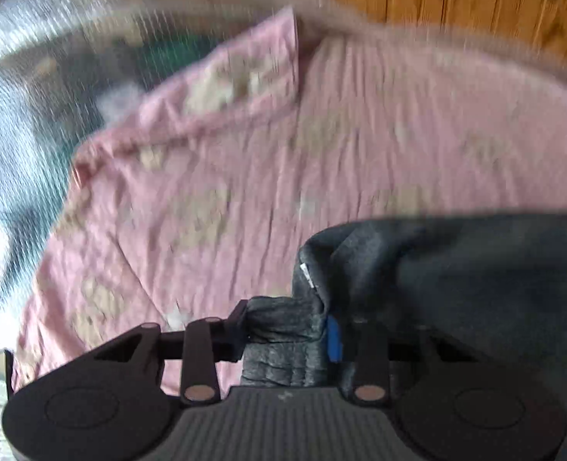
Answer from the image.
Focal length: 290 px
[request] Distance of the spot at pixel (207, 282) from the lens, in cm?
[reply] The camera is 19.9 cm from the spot at pixel (207, 282).
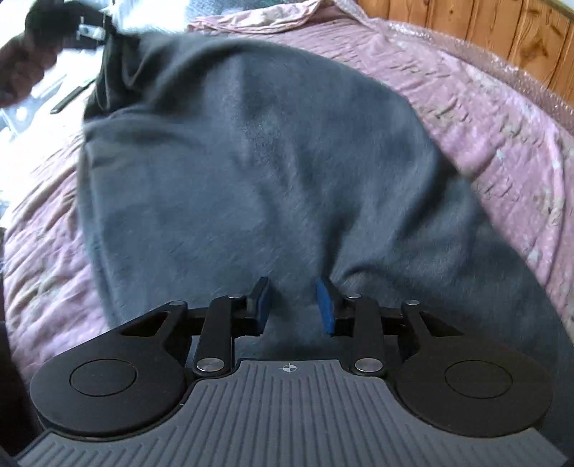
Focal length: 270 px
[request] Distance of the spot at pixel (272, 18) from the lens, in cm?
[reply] The camera is 44.1 cm from the spot at pixel (272, 18).
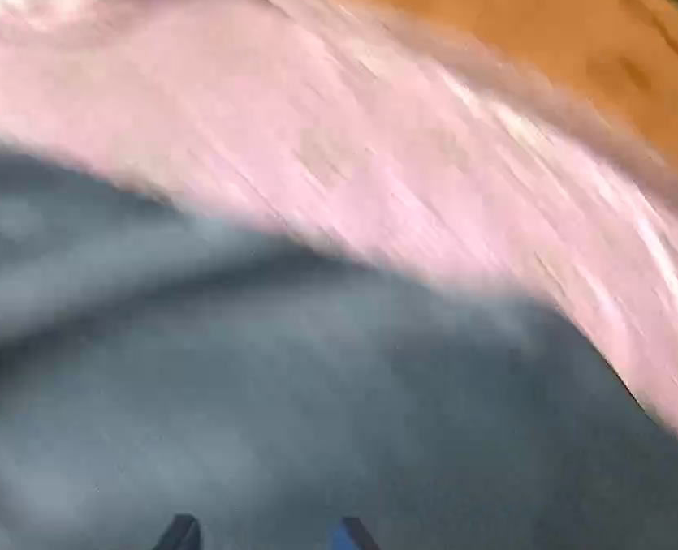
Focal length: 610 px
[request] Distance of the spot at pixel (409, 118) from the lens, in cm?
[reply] The camera is 53.6 cm from the spot at pixel (409, 118).
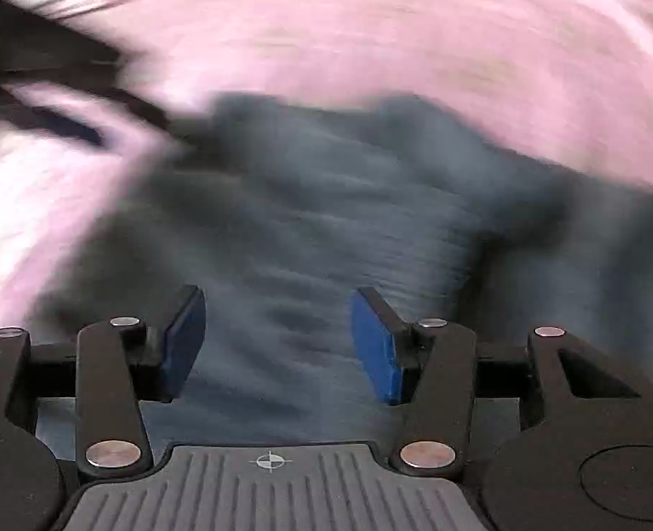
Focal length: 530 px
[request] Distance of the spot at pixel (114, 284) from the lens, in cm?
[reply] The camera is 24.3 cm from the spot at pixel (114, 284).
